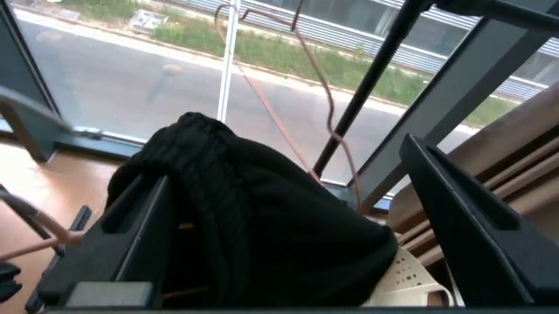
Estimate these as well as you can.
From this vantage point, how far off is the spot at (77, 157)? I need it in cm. Around 128.9 centimetres.
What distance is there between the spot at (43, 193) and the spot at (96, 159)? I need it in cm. Around 24.3 centimetres.
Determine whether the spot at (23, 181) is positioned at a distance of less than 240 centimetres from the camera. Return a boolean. True
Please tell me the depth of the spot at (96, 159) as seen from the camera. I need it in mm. Around 1308 millimetres.
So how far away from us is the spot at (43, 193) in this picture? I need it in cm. Around 115.1 centimetres.
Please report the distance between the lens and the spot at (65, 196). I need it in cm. Around 116.9 centimetres.
